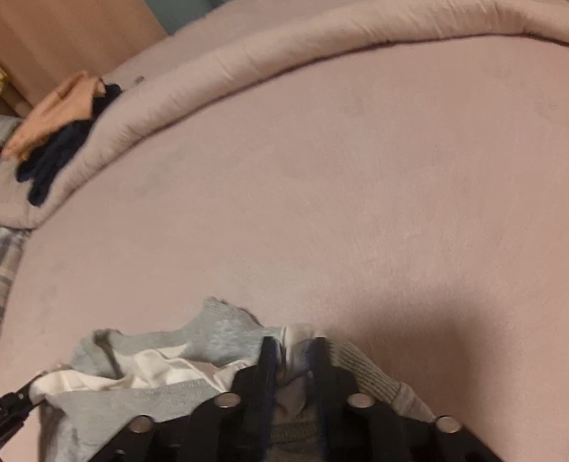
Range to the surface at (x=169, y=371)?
about 163 millimeters

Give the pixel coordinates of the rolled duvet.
(x=345, y=42)

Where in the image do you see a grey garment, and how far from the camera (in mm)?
(x=214, y=345), 172 millimeters

